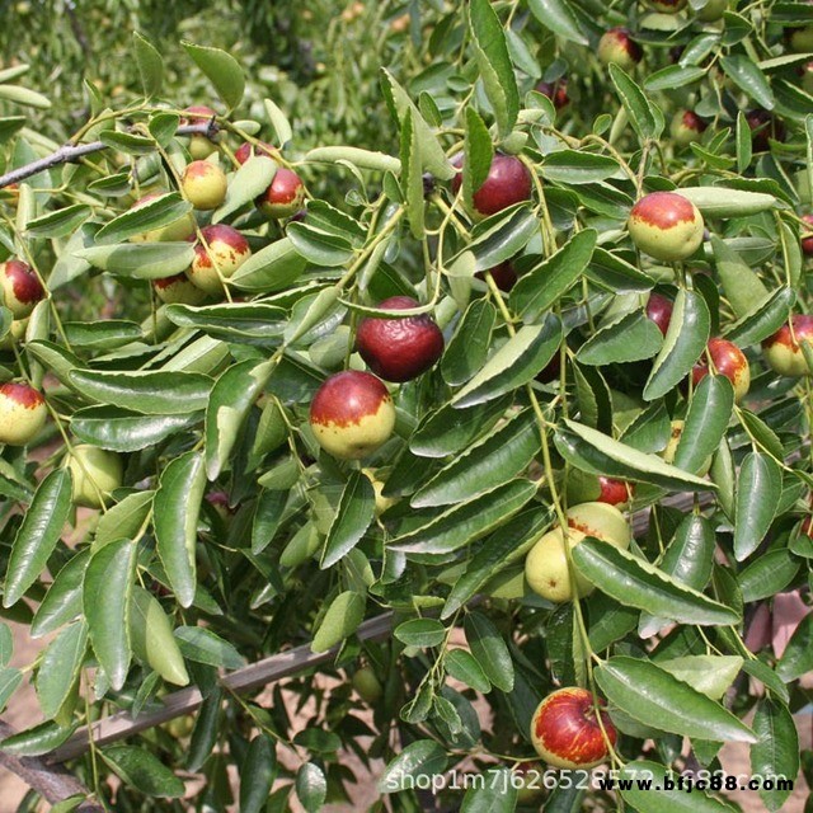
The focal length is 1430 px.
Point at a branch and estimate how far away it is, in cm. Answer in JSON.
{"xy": [253, 677], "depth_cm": 65.1}
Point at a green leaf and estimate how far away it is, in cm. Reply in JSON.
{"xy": [647, 586], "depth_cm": 44.7}
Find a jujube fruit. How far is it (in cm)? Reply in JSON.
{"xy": [399, 342], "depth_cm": 46.2}
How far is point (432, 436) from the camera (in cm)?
46.7
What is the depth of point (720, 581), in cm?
54.6
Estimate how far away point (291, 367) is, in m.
0.49
